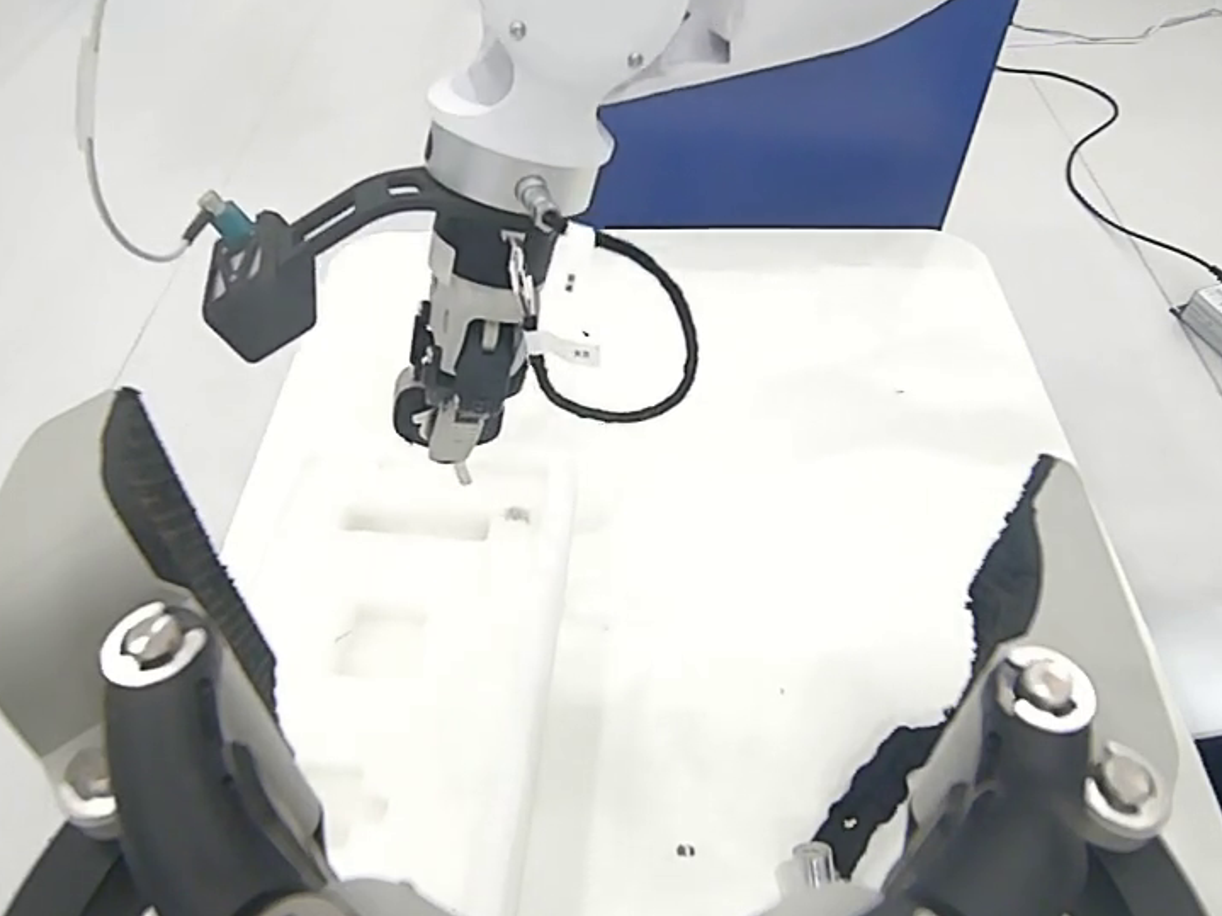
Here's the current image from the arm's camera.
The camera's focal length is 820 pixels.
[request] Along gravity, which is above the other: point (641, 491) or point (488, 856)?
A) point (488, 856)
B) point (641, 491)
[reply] A) point (488, 856)
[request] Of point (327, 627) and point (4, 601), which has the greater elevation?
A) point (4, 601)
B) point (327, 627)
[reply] A) point (4, 601)
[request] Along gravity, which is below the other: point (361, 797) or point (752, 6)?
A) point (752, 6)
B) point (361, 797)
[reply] B) point (361, 797)
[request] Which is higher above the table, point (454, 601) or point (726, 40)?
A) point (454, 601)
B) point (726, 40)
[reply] B) point (726, 40)
